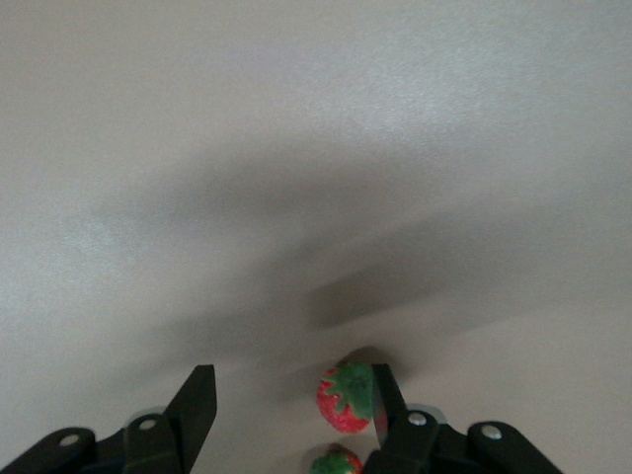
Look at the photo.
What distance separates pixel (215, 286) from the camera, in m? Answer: Around 0.195 m.
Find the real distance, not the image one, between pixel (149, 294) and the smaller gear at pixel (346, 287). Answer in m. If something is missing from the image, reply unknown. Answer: unknown
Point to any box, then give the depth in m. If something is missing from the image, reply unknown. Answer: unknown
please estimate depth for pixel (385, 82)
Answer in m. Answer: 0.166 m from the camera.
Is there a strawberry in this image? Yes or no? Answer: yes
